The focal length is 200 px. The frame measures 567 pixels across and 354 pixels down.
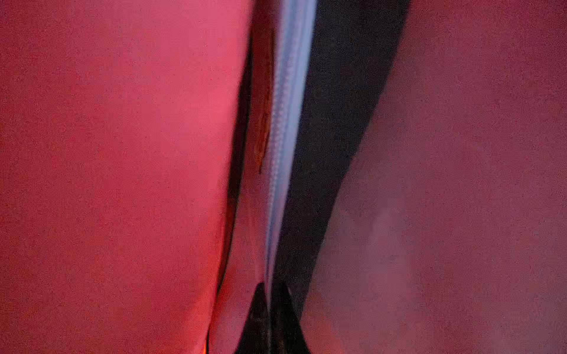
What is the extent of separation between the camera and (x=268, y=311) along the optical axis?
0.242 ft

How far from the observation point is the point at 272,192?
0.08 metres

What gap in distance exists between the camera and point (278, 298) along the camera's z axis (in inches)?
3.16

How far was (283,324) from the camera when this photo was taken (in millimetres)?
67

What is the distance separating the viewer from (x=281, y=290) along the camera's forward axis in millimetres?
84

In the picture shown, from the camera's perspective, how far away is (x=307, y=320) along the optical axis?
0.466ft

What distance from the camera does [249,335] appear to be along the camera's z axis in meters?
0.06

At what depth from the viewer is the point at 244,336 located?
63 mm
